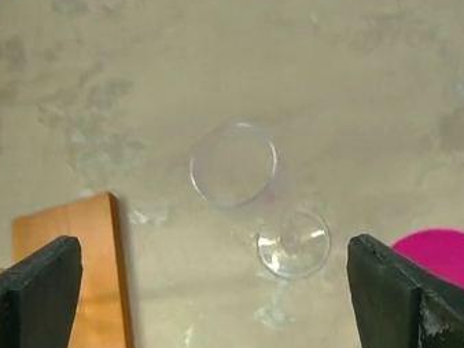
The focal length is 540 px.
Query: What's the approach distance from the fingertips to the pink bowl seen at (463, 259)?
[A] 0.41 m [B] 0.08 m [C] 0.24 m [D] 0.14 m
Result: [B] 0.08 m
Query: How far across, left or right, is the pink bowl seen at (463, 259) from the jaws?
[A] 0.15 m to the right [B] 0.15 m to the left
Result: [A] 0.15 m to the right
